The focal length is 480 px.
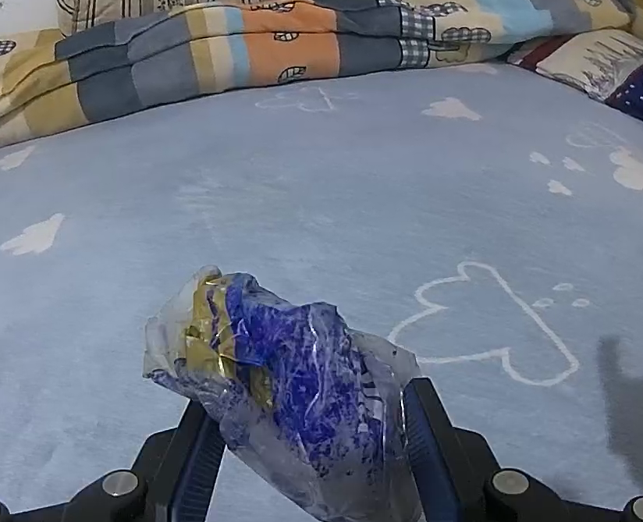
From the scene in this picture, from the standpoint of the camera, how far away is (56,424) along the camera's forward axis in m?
0.262

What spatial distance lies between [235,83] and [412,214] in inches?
19.71

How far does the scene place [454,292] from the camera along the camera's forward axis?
0.349 meters

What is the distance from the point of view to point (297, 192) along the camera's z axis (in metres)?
0.489

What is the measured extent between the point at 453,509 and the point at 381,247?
33.7 cm

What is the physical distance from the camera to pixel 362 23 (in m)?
0.799

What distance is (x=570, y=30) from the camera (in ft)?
2.748

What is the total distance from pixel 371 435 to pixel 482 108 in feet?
2.283

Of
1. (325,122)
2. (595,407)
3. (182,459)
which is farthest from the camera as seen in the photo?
(325,122)

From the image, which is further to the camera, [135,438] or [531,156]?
[531,156]

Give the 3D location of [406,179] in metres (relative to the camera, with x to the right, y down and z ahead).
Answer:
(0.090, -0.088, 0.502)

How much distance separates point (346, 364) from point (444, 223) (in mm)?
346

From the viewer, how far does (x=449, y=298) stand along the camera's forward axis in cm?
34.4

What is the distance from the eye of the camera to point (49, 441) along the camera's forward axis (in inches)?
9.85

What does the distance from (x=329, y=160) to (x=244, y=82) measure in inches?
13.68

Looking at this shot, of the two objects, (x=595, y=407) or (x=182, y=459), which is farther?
(x=595, y=407)

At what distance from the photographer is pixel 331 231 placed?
0.426m

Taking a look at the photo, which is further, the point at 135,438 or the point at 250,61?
the point at 250,61

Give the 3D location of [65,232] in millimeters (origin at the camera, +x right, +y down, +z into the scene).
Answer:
(-270, -31, 455)

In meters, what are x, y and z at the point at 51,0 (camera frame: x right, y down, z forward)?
(-0.652, -0.636, 0.902)

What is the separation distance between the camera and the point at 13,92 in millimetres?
675

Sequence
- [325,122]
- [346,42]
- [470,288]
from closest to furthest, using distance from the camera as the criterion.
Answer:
[470,288] < [325,122] < [346,42]

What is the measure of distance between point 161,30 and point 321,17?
0.288 meters
